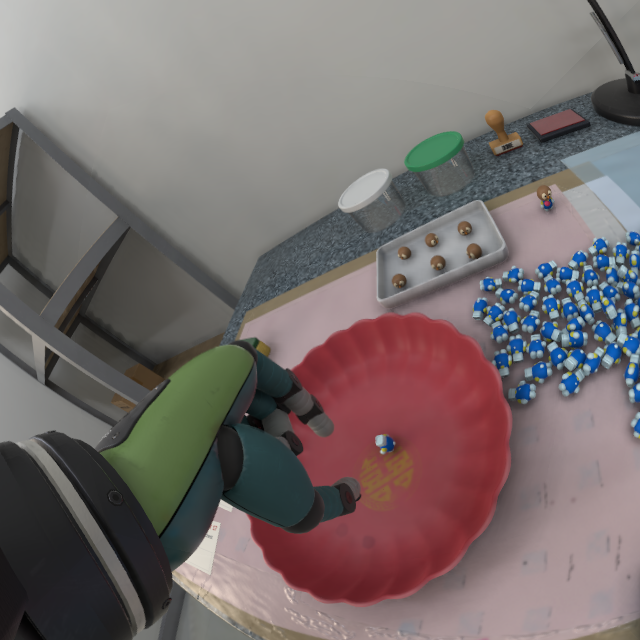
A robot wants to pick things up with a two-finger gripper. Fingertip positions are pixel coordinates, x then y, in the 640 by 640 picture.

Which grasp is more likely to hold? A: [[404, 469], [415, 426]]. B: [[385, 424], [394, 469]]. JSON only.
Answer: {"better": "B", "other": "misses"}

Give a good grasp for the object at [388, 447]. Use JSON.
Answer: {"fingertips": [[373, 450], [407, 440]]}

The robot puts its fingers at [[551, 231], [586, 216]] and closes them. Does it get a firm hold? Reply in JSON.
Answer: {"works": false, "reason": "misses"}

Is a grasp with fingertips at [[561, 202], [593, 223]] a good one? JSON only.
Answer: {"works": false, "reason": "finger_hits_object"}

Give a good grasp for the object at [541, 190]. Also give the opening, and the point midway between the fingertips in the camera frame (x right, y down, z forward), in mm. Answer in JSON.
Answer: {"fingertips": [[534, 197], [563, 214]], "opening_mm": 48, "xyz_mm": [238, -119, 249]}

